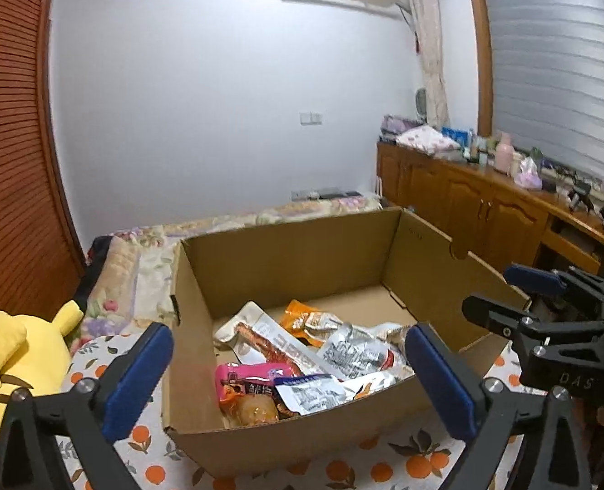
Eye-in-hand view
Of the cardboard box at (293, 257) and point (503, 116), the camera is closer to the cardboard box at (293, 257).
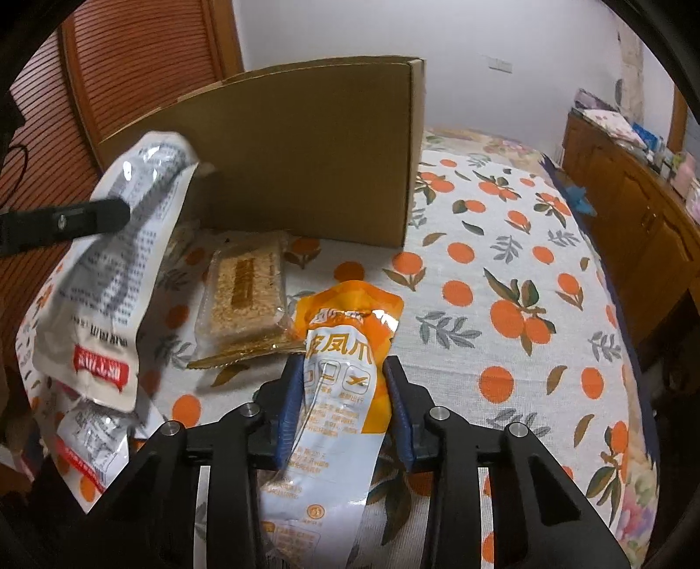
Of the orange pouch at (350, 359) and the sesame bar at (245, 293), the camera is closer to the orange pouch.
